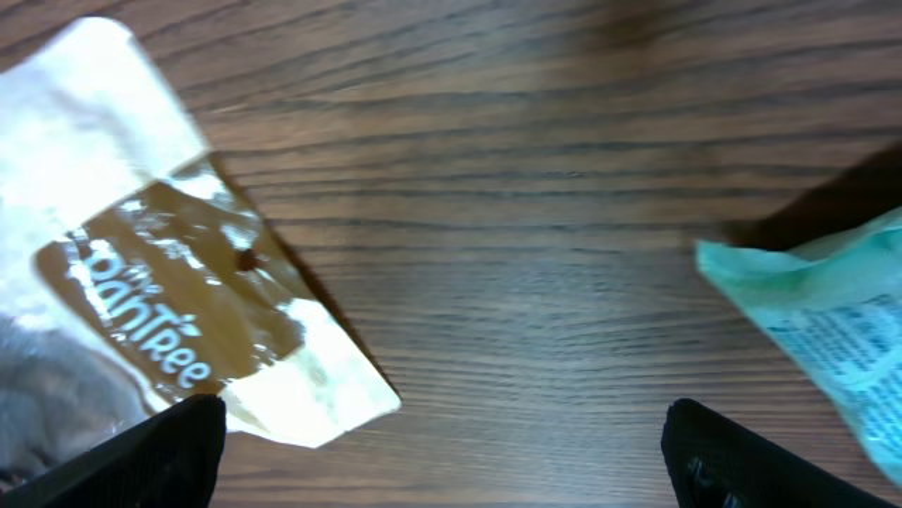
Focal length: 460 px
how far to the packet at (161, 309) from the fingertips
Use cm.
approx. 12.1cm

